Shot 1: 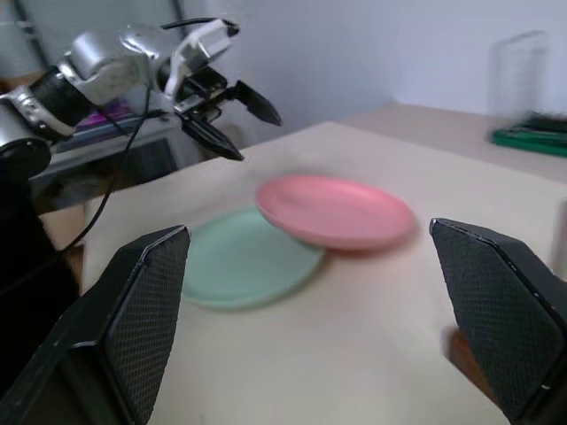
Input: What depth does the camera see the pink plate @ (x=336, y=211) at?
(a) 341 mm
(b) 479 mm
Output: (b)
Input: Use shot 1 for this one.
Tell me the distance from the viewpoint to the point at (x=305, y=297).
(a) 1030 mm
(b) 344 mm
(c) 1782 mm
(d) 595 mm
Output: (b)
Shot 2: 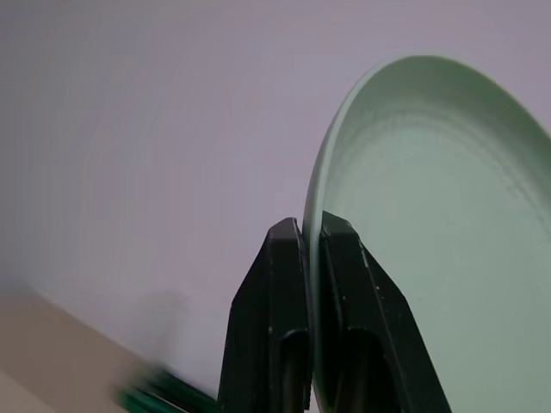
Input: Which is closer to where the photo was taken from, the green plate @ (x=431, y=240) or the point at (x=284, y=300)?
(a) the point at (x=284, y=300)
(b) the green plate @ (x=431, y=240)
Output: (a)
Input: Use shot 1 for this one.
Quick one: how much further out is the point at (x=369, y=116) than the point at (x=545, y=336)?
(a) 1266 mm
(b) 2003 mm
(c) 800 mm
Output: (c)
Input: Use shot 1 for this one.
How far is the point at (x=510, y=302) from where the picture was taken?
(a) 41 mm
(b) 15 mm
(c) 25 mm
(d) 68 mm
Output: (d)
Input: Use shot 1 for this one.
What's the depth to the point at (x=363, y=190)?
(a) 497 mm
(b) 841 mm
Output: (a)
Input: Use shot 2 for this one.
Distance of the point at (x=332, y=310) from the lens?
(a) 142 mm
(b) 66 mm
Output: (b)
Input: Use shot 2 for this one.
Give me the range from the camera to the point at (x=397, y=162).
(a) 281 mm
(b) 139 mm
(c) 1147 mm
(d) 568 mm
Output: (b)
